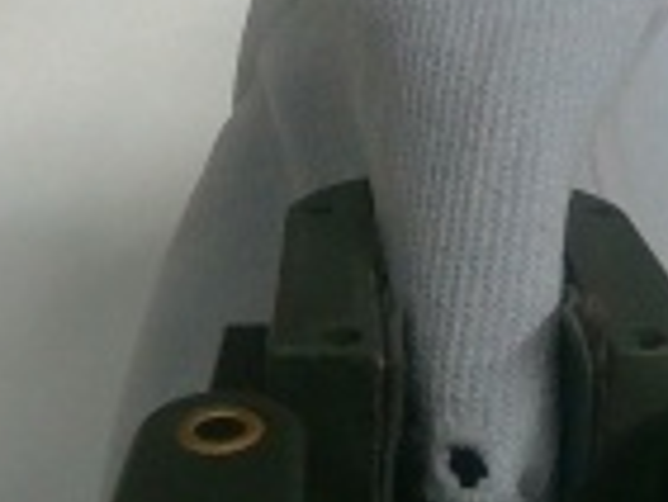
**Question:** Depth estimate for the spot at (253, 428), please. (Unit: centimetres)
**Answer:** 7.4cm

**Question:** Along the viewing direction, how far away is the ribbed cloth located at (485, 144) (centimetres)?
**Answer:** 9.4cm

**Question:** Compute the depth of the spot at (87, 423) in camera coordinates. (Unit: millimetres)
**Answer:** 264mm

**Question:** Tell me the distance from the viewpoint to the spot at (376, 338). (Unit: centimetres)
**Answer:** 8.1cm

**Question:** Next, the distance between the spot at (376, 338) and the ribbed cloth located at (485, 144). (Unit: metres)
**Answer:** 0.023m

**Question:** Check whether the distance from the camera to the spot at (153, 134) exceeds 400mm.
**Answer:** no

